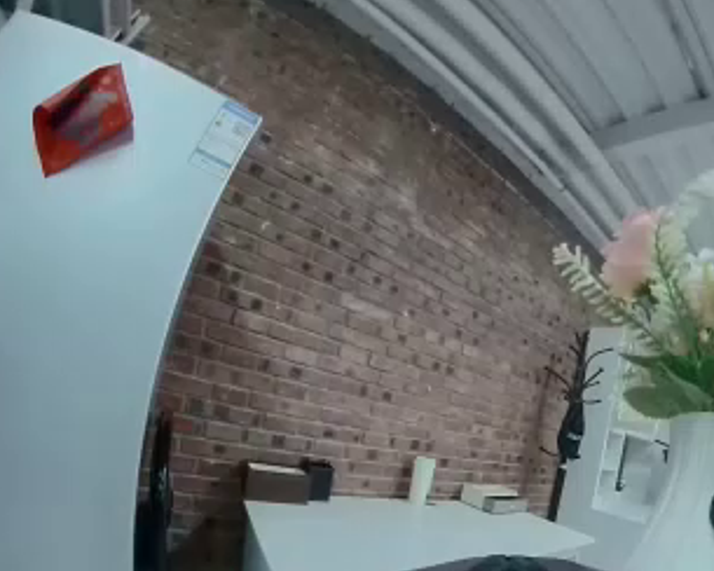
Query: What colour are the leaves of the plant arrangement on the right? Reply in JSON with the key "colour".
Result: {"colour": "green"}
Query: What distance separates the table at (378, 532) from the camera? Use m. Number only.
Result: 0.851
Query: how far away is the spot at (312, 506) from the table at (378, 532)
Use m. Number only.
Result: 0.250
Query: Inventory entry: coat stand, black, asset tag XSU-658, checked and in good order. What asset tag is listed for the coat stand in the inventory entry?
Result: XSU-658
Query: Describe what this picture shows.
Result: A tilted view of a room with a brick wall, white tables, a crumpled red packet, a vase of flowers and a black coat stand.
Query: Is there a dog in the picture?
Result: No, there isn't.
